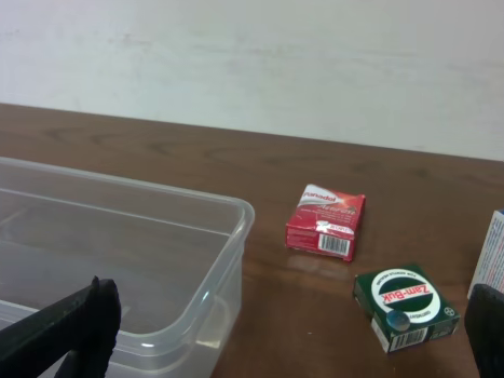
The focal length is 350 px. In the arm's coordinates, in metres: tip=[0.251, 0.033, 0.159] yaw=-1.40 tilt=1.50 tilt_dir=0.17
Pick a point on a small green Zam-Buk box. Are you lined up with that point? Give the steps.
Small green Zam-Buk box: at (414, 318)
Spot straight below the gripper: below the picture
Error right in the picture ~ 0.094 m
Error up in the picture ~ 0.120 m
Picture right, in the arm's axes = (cos(yaw), sin(yaw)) = (cos(-1.40), sin(-1.40)) = (0.170, -0.985)
Picture up, in the arm's axes = (-sin(yaw), cos(yaw)) = (0.985, 0.170)
Move = error right * picture right + error up * picture up = 0.094 * (0.170, -0.985) + 0.120 * (0.985, 0.170) = (0.134, -0.072) m
Goal = tip + move = (0.251, 0.033) + (0.134, -0.072) = (0.385, -0.039) m
Length of the move = sqrt(0.134**2 + (-0.072)**2) = 0.152 m
Lined up (within 0.02 m)? 0.152 >= 0.02, so no
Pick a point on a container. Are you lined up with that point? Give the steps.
Container: at (54, 226)
Spot straight below the gripper: below the picture
Error right in the picture ~ -0.225 m
Error up in the picture ~ 0.198 m
Picture right, in the arm's axes = (cos(yaw), sin(yaw)) = (cos(-1.40), sin(-1.40)) = (0.170, -0.985)
Picture up, in the arm's axes = (-sin(yaw), cos(yaw)) = (0.985, 0.170)
Move = error right * picture right + error up * picture up = -0.225 * (0.170, -0.985) + 0.198 * (0.985, 0.170) = (0.157, 0.255) m
Goal = tip + move = (0.251, 0.033) + (0.157, 0.255) = (0.408, 0.288) m
Length of the move = sqrt(0.157**2 + 0.255**2) = 0.299 m
Lined up (within 0.02 m)? 0.299 >= 0.02, so no
